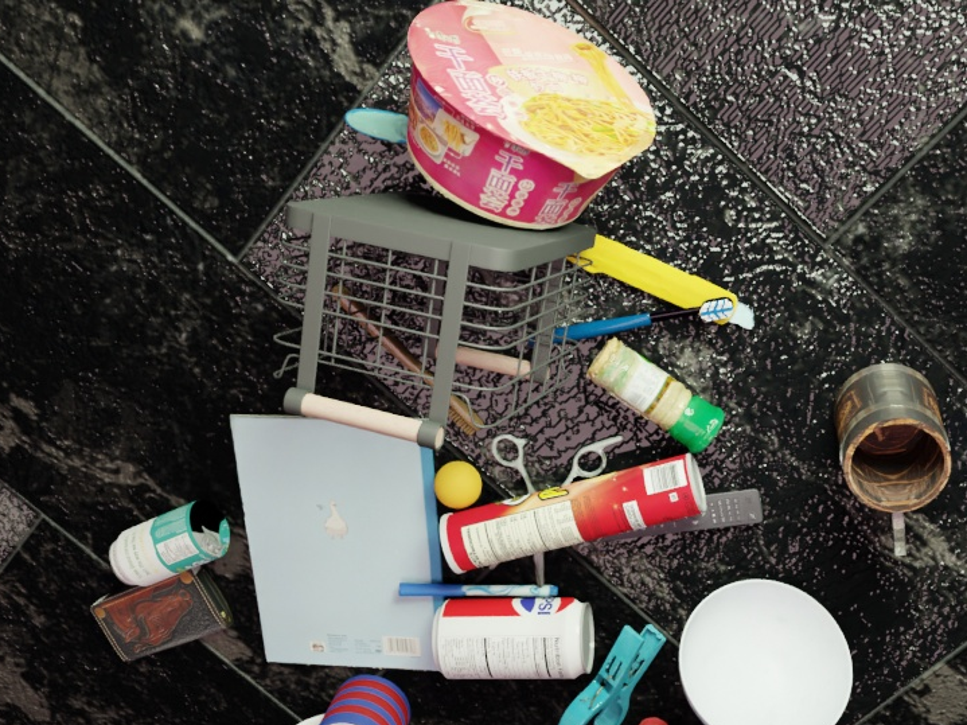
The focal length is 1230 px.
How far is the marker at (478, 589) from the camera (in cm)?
109.4
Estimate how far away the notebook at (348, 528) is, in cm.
110.8
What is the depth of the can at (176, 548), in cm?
111.2
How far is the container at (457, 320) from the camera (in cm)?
87.4
